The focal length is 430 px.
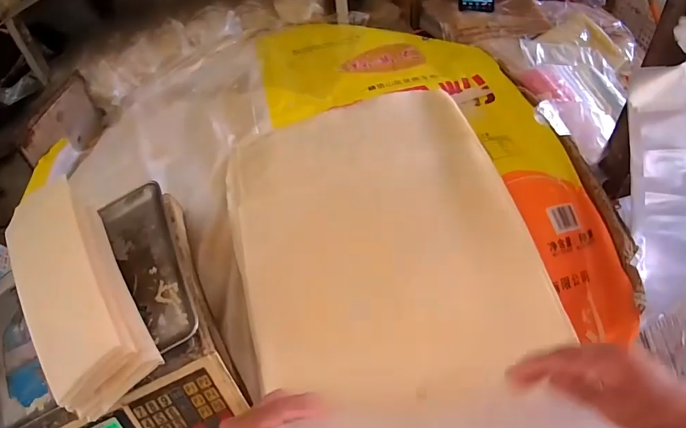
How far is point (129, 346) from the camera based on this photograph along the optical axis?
1.131 ft

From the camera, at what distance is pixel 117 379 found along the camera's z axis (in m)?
0.346

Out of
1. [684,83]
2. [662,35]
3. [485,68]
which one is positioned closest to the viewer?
[684,83]

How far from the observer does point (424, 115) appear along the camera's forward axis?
1.942 ft

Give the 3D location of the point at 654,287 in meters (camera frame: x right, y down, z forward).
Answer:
(0.357, 0.073, 0.392)

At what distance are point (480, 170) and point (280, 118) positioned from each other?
1.109ft

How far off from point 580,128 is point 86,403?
0.710 m

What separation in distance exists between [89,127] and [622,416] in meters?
1.038

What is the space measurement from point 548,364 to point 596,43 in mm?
752

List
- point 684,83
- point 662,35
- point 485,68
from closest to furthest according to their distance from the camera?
point 684,83 → point 662,35 → point 485,68

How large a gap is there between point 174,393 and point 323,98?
0.502m

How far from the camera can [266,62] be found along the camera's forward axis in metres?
0.792

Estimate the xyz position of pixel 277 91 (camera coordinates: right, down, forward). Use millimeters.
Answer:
(-118, -217, 732)

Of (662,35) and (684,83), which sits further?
(662,35)

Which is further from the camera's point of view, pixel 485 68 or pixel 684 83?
pixel 485 68

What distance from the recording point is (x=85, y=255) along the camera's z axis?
0.385 meters

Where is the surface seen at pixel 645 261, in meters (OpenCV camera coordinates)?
(0.339, 0.043, 0.394)

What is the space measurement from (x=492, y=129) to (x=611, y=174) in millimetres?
202

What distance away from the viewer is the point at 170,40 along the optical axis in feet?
2.728

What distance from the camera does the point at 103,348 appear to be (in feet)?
1.095

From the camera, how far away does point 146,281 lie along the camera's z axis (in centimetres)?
45.2

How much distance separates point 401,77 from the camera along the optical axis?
28.36 inches
